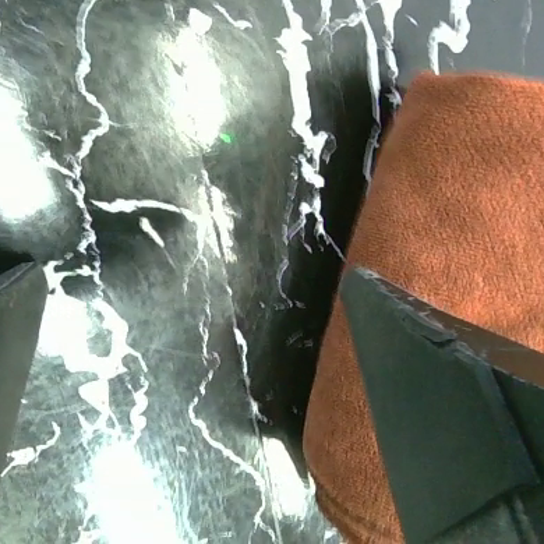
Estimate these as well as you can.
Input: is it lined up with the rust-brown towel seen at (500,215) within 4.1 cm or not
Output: no
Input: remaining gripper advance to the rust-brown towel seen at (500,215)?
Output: roughly 20 mm
